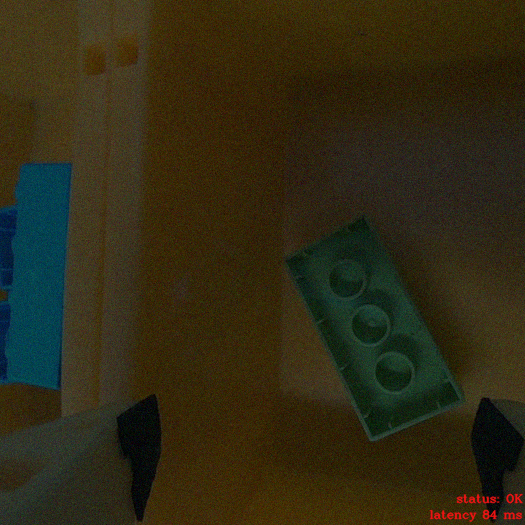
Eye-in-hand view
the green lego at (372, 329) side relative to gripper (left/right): right
